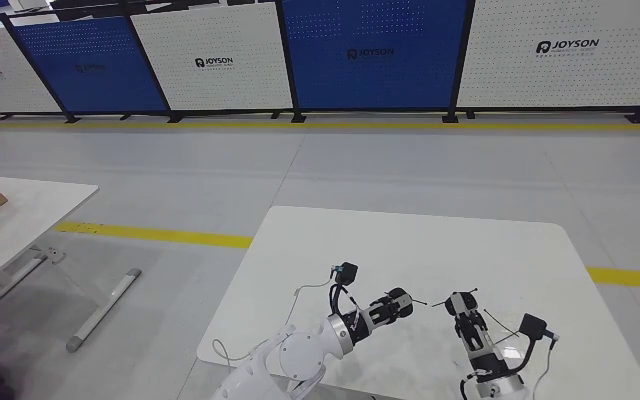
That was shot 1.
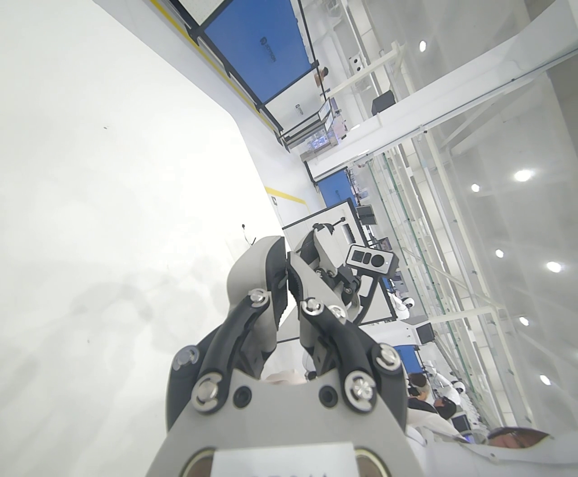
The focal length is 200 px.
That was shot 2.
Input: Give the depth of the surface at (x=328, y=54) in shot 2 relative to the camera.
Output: 3.846 metres.
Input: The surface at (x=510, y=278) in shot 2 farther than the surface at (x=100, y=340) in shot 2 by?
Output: 2.938 metres.
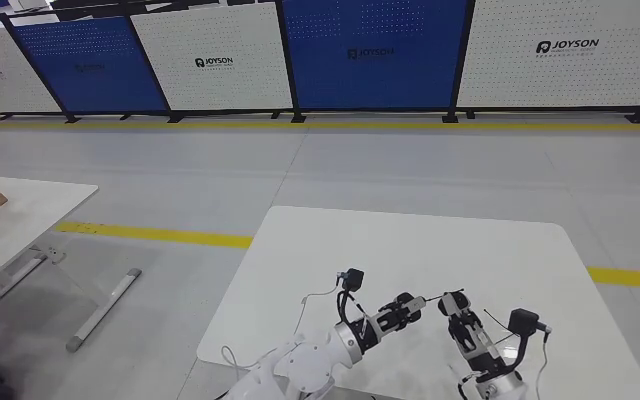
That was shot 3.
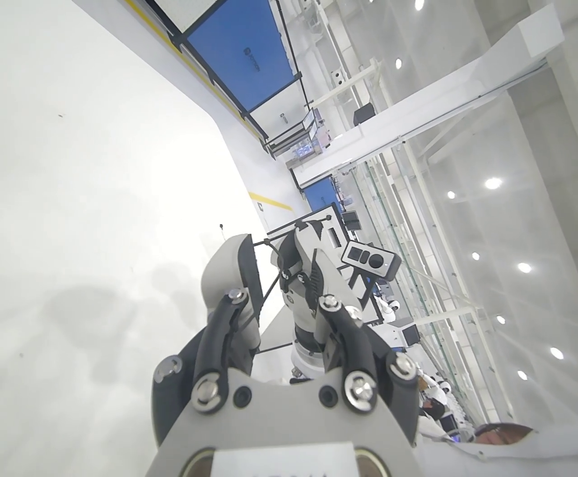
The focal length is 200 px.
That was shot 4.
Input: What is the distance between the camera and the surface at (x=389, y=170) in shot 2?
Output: 3.920 metres.
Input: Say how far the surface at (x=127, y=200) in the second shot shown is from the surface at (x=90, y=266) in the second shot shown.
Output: 0.085 metres.
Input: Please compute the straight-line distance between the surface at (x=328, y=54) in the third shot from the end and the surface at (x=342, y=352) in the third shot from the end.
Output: 5.337 metres.
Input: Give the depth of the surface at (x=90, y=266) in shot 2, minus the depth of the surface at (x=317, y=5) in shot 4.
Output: -3.611 metres.
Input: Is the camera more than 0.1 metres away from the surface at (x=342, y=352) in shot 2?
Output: No.
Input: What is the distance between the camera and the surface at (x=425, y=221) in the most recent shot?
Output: 3.774 metres.
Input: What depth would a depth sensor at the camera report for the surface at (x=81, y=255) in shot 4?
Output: 0.183 metres.
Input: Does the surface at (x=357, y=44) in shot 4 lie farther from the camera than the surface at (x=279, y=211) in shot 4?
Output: Yes.
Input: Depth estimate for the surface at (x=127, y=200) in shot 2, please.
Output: 0.226 metres.
